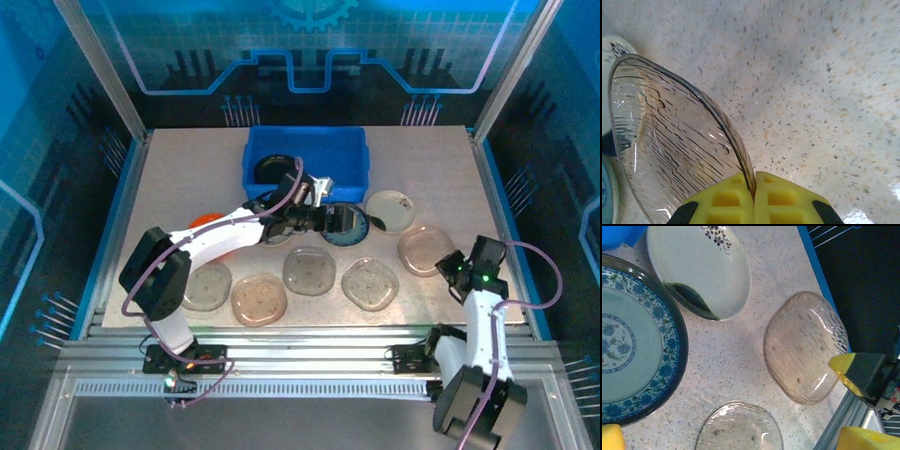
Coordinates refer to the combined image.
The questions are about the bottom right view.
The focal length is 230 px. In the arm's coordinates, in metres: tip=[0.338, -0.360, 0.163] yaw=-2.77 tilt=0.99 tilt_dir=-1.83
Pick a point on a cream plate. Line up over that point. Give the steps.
Cream plate: pixel (701, 263)
Going straight down, the gripper lands at: (625, 426)
Error right in the image ≈ 0.075 m
Error up in the image ≈ 0.198 m
Image right, in the arm's axes = (cos(yaw), sin(yaw)) = (cos(-2.77), sin(-2.77)) = (-0.932, -0.363)
Image up, in the arm's axes = (-sin(yaw), cos(yaw)) = (0.363, -0.932)
Move = error right * image right + error up * image up = 0.075 * (-0.932, -0.363) + 0.198 * (0.363, -0.932) = (0.002, -0.212) m
Target = tip + move = (0.338, -0.360) + (0.002, -0.212) = (0.340, -0.572) m
Distance to move = sqrt(0.002^2 + (-0.212)^2) = 0.212 m
Lined up before the move (within 0.02 m)? 0.212 >= 0.02, so no
